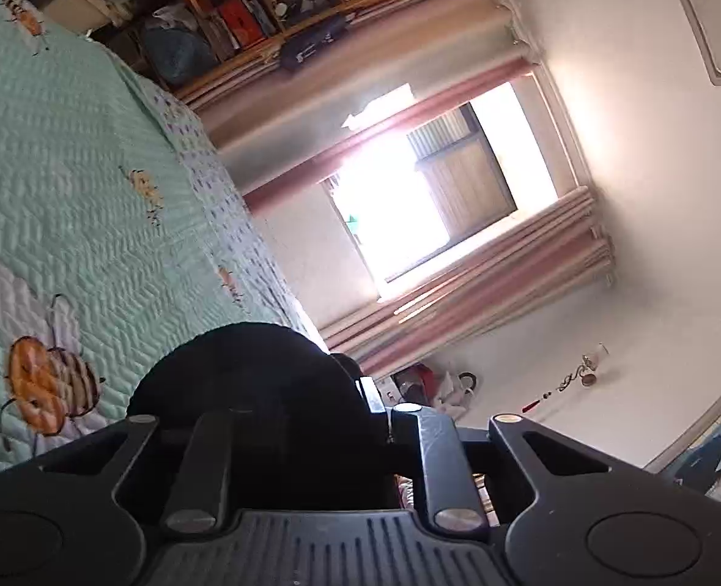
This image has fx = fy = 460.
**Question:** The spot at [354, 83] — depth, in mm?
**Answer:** 2407 millimetres

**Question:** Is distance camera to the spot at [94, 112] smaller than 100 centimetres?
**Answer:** yes

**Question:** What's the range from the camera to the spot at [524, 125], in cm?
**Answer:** 286.0 centimetres

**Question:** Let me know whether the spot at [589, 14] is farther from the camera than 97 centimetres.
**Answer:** yes

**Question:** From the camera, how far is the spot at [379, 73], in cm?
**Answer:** 242.0 centimetres

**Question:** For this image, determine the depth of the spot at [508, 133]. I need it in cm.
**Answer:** 311.1 centimetres

